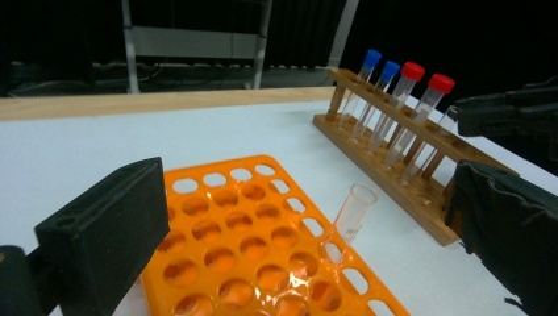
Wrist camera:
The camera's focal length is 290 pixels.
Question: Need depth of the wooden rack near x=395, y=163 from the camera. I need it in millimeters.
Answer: From the viewpoint of this photo, the wooden rack near x=395, y=163 is 357 millimeters away.

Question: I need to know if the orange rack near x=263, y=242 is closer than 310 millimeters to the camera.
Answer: yes

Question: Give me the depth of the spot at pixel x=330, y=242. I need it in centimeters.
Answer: Seen from the camera, the spot at pixel x=330, y=242 lies at a depth of 17.3 centimeters.

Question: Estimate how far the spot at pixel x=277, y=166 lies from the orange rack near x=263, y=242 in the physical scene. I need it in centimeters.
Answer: The actual distance between the orange rack near x=263, y=242 and the spot at pixel x=277, y=166 is close to 8.3 centimeters.

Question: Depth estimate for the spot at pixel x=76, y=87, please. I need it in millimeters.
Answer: The camera sees the spot at pixel x=76, y=87 at a depth of 1598 millimeters.

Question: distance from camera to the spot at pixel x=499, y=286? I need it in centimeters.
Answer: In camera coordinates, the spot at pixel x=499, y=286 has a depth of 25.1 centimeters.

